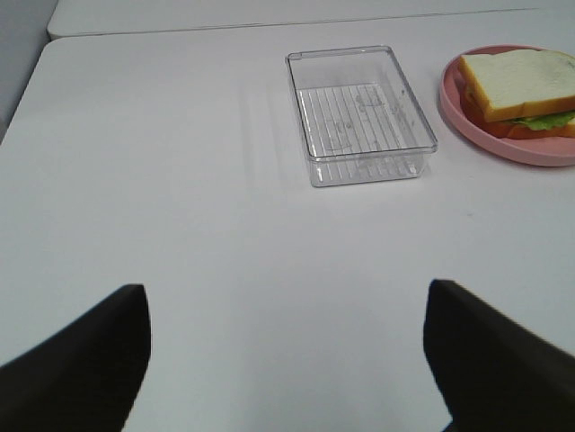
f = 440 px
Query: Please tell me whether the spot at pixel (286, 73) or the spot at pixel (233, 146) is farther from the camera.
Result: spot at pixel (286, 73)
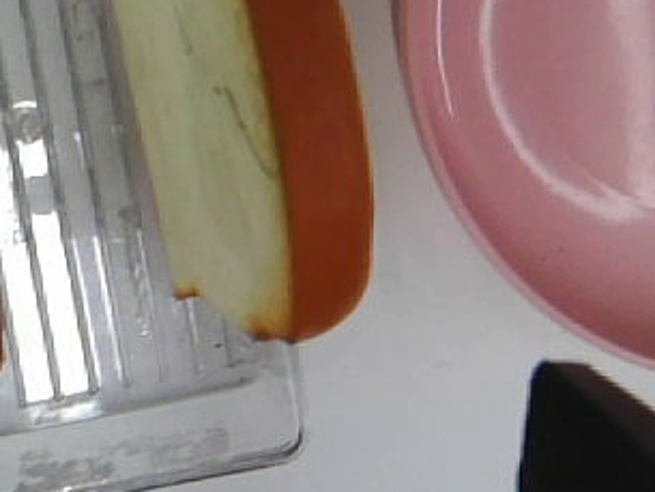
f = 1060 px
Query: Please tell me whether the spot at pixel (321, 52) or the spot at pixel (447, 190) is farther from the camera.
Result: spot at pixel (447, 190)
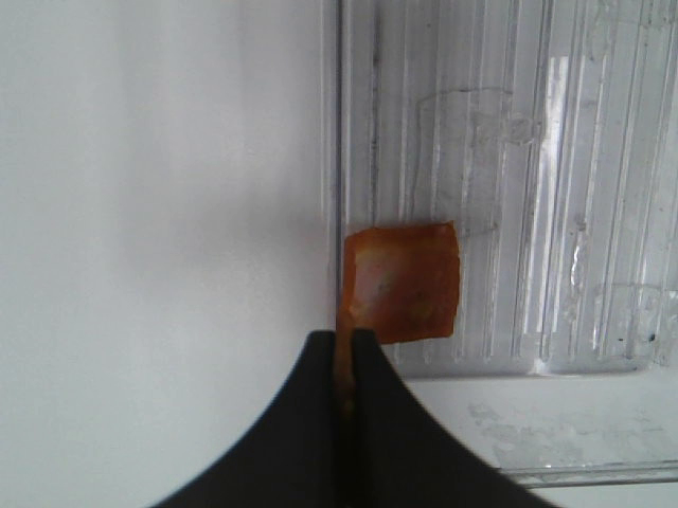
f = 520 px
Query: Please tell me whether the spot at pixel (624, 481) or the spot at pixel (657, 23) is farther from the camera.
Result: spot at pixel (624, 481)
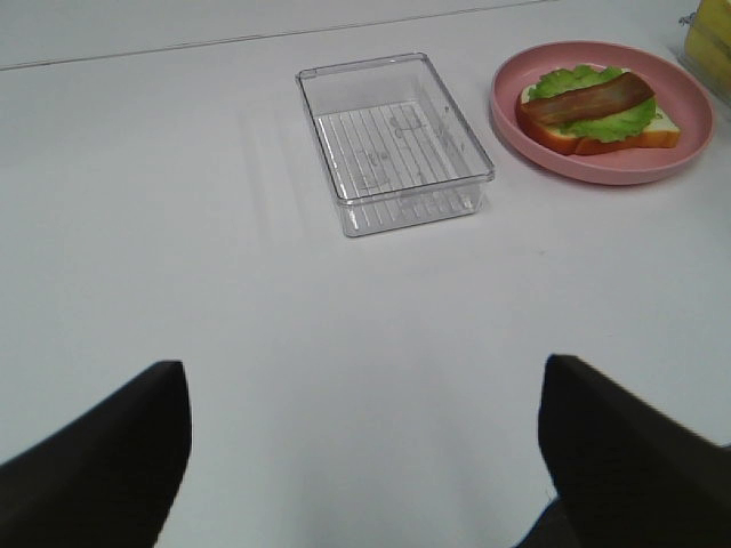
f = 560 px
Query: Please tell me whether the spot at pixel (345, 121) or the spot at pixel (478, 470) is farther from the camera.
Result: spot at pixel (345, 121)
